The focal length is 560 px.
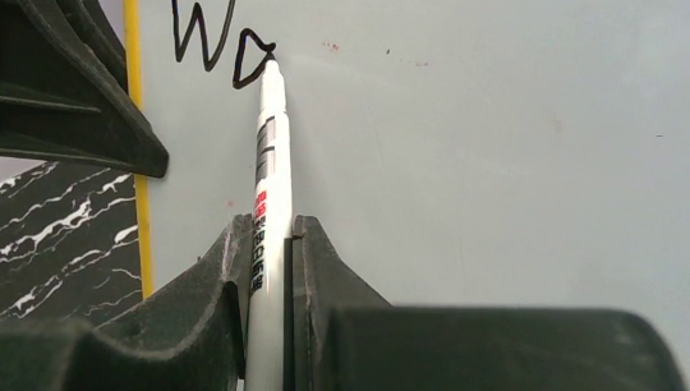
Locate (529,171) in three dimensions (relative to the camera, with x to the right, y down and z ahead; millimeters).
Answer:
(59, -8, 183)

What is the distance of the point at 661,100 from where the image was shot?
0.160 metres

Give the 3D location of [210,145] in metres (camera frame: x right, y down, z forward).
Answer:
(-0.054, -0.020, 0.218)

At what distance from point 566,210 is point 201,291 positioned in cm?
13.4

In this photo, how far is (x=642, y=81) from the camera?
16.0 centimetres

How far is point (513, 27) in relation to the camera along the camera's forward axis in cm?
16.4

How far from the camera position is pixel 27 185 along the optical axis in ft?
1.793

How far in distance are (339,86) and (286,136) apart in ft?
0.116

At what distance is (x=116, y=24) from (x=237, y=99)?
0.461 meters

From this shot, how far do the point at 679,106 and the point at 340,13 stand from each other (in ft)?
0.337

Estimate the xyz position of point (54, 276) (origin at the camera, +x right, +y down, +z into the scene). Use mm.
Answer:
(-256, 71, 472)

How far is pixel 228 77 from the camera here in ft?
0.665

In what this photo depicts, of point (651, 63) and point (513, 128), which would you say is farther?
point (513, 128)

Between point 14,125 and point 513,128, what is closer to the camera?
point 513,128

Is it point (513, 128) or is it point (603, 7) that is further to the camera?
point (513, 128)

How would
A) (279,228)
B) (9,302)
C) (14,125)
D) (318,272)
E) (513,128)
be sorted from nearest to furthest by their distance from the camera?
(318,272), (279,228), (513,128), (14,125), (9,302)

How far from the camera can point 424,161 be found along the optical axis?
7.58 inches

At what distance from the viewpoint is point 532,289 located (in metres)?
0.198

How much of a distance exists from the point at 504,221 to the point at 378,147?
0.161 ft

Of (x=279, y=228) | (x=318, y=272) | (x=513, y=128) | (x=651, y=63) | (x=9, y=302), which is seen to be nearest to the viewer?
(x=318, y=272)

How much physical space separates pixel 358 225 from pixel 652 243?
3.77 inches

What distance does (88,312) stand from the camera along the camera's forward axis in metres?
0.450

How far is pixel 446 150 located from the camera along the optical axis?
0.618 feet
